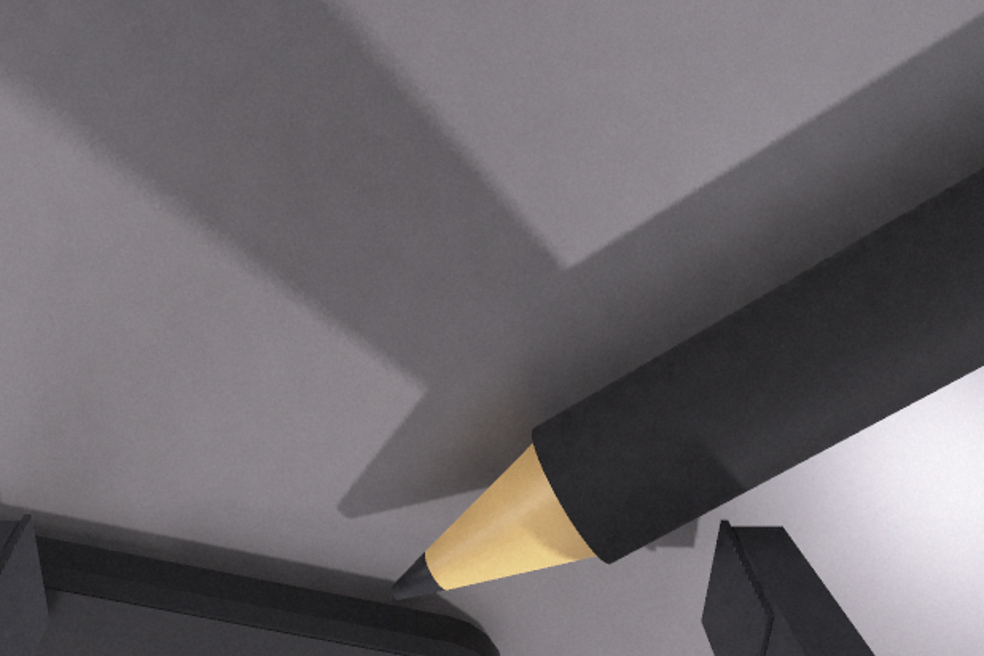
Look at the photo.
<question>Estimate how far from the lens the phone is.</question>
<answer>It's roughly 130 mm from the lens.</answer>
<question>If I want the fingers aimed exactly at the phone, how do I shift them without going forward?</question>
<answer>33 mm to the left and 11 mm down in the gripper's frame.</answer>
<question>What is the two-direction offset between the gripper axis and pixel [722, 45]?</question>
<answer>The move is 36 mm to the right and 59 mm up.</answer>
<question>Tell me whether the marker sits left of the fingers. Yes or no?</question>
<answer>no</answer>
<question>How far does pixel [105, 121] sit from the gripper fingertips?</question>
<answer>59 mm, roughly.</answer>
<question>Is the gripper's aim off pixel [976, 406] by no more than 30 mm? Yes or no?</question>
<answer>no</answer>
